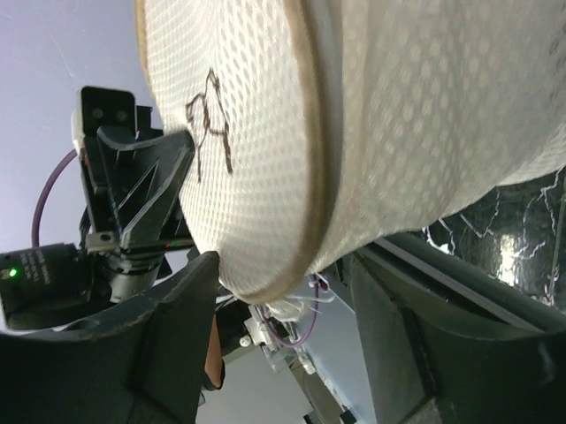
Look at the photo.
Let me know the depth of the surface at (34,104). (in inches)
21.9 inches
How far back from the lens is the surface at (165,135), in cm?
18.8 centimetres
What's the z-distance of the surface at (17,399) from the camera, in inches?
2.4 inches
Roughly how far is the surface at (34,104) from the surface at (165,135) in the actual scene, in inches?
20.6 inches
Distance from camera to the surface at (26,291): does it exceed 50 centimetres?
no
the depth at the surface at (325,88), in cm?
7.6 centimetres
